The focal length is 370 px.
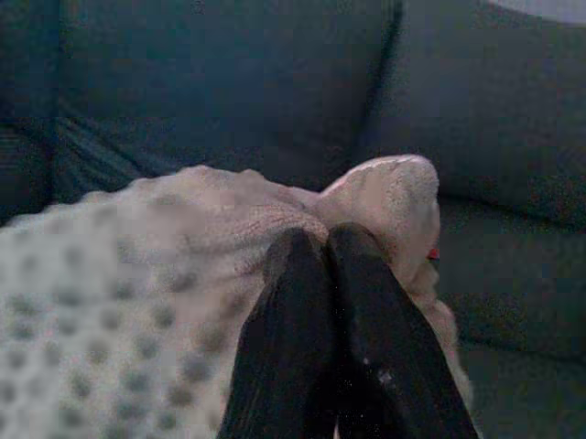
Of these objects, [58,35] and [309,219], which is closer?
[309,219]

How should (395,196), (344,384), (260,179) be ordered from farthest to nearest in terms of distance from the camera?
(260,179), (395,196), (344,384)

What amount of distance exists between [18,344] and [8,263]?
0.025 meters

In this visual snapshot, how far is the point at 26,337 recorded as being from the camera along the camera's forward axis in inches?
4.55

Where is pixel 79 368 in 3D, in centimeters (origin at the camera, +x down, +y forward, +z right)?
(4.5, 11.2, -6.5)

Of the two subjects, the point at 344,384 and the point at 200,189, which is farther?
the point at 200,189

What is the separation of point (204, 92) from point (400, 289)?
51.7 centimetres

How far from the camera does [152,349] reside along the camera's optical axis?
10.7cm

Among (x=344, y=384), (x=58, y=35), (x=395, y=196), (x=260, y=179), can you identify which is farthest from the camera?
(x=58, y=35)

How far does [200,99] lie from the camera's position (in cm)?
53.2

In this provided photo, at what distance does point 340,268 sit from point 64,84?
24.78 inches

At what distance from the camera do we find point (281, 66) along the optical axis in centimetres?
53.0

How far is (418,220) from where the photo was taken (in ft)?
0.343

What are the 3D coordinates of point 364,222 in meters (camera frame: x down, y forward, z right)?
(0.001, 0.105, 0.020)

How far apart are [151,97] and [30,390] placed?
0.492 metres

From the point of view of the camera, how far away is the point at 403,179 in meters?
0.101

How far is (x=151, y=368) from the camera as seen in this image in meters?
0.107

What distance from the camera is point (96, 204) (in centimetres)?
11.9

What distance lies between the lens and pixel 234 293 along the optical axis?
106 millimetres

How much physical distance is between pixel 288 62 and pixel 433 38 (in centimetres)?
23.6

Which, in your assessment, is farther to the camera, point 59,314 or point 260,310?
point 59,314

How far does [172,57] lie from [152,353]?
0.500 metres

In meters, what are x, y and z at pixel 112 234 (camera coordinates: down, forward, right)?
(0.005, 0.111, -0.054)
